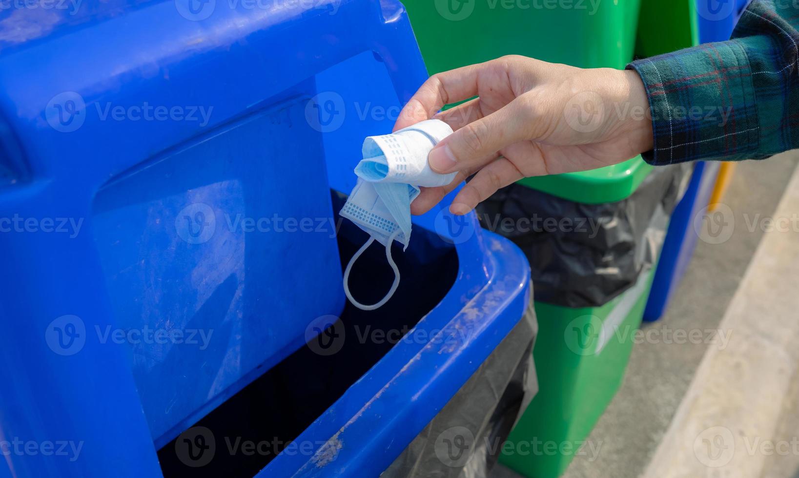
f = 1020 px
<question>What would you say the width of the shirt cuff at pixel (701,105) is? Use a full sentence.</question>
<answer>The width of the shirt cuff at pixel (701,105) is 9 cm.</answer>
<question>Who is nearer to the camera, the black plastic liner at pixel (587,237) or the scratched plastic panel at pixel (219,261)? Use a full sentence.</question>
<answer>Comparing the black plastic liner at pixel (587,237) with the scratched plastic panel at pixel (219,261), the nearer to the camera is the scratched plastic panel.</answer>
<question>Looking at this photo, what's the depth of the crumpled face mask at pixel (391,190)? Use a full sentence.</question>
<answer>Along the camera's viewing axis, the crumpled face mask at pixel (391,190) is 72 cm out.</answer>
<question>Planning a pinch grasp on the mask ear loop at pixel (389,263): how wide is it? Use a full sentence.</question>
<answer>For the mask ear loop at pixel (389,263), the width is 4 cm.</answer>
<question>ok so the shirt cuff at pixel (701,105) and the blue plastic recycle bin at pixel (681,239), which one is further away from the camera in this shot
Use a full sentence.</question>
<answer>Depth comparison of the shirt cuff at pixel (701,105) and the blue plastic recycle bin at pixel (681,239): the farther is the blue plastic recycle bin.</answer>
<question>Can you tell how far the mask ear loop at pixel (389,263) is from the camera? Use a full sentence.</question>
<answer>In camera coordinates, the mask ear loop at pixel (389,263) has a depth of 79 cm.</answer>
